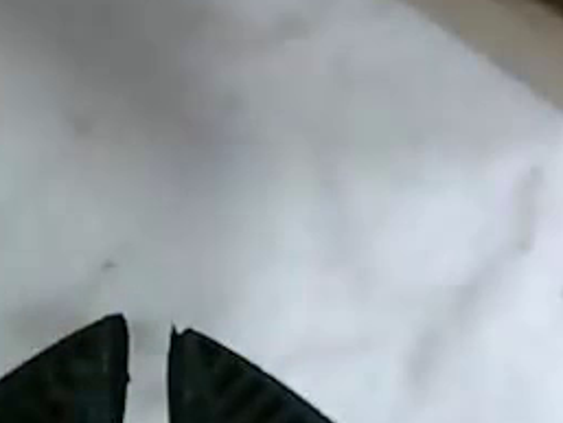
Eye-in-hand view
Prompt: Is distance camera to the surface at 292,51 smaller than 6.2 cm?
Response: No.

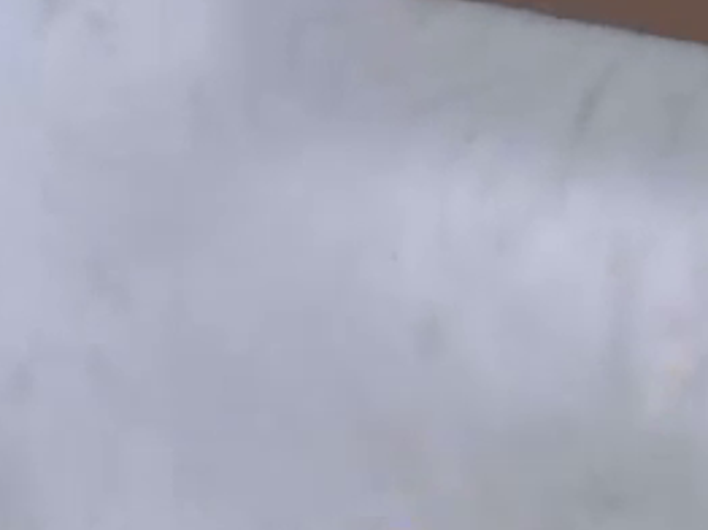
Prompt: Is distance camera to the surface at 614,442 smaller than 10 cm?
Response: No.

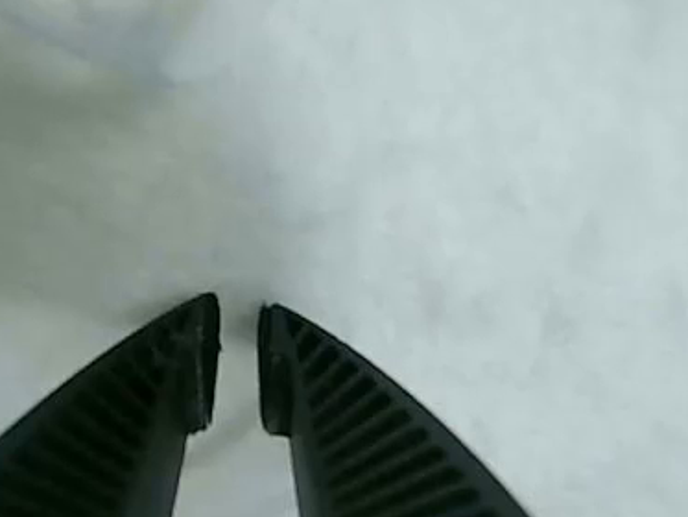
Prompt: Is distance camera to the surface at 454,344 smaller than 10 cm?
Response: No.

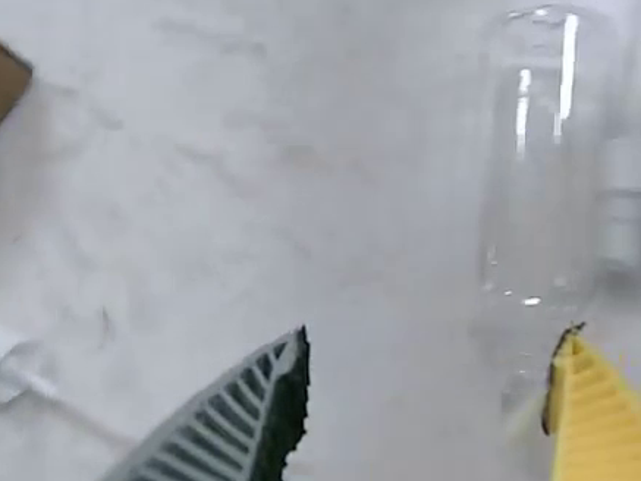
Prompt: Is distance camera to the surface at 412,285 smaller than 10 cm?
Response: No.

